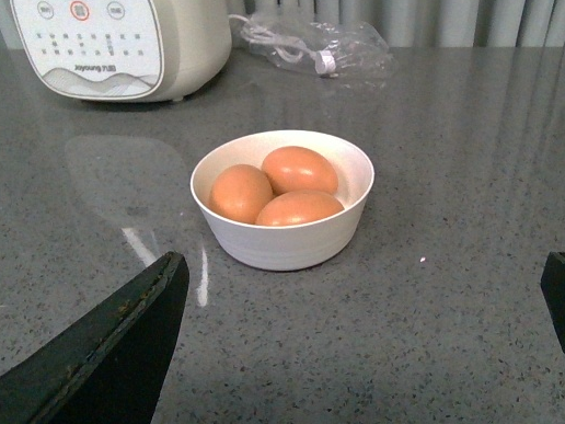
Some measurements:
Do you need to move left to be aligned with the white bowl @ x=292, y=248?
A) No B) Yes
B)

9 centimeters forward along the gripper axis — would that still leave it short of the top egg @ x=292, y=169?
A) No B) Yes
B)

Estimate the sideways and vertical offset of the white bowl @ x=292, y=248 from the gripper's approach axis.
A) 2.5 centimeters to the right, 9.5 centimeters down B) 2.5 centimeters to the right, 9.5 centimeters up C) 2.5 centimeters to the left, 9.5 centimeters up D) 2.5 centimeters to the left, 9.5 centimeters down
D)

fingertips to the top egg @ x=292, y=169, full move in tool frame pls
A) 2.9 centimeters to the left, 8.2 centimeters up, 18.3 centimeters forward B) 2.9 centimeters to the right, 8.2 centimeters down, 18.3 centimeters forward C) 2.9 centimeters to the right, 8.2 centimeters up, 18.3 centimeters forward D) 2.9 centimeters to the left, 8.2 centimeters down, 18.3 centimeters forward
D)

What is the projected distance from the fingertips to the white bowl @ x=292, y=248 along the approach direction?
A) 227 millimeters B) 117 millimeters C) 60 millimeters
B)

